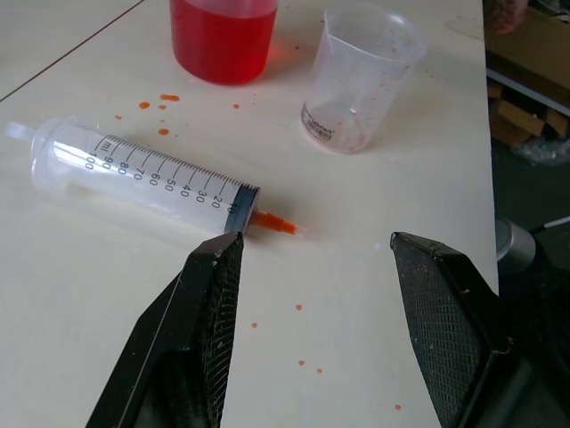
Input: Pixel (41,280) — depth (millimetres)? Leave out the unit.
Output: 185
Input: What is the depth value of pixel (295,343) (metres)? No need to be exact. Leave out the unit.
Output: 0.19
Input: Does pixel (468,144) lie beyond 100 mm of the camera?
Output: yes
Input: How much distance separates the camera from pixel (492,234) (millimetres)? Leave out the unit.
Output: 270
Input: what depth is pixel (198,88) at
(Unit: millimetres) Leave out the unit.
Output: 299
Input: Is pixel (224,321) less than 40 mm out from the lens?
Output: no
